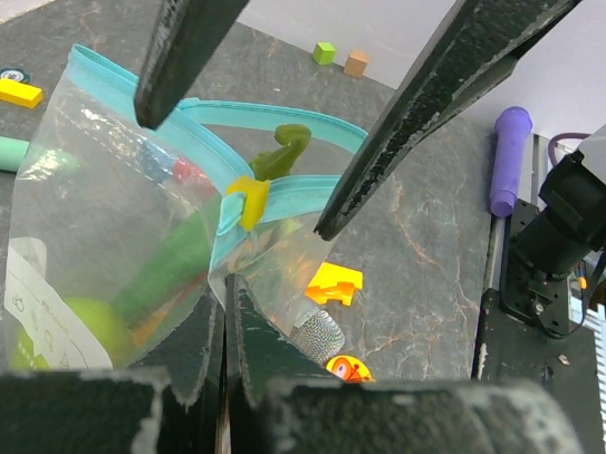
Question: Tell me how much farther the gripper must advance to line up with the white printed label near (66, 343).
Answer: 1.4 centimetres

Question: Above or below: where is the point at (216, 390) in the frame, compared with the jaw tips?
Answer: Below

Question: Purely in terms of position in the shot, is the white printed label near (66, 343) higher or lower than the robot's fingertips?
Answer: Lower

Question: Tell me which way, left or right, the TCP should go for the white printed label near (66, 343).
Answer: Left

